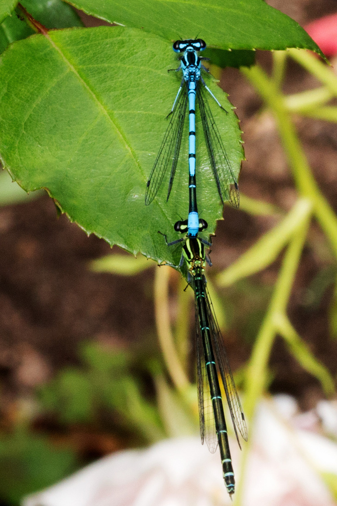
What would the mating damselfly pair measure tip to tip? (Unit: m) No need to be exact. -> approx. 0.06m
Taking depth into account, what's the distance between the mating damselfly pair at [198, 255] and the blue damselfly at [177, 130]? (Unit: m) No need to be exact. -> approx. 0.02m
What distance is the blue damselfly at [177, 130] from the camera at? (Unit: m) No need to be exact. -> approx. 0.10m
